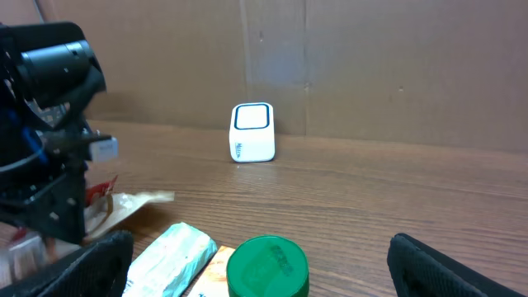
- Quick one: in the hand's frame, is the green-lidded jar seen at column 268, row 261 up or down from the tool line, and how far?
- 10.3 centimetres down.
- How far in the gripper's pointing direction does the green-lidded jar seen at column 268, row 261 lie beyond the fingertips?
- Around 8.7 centimetres.
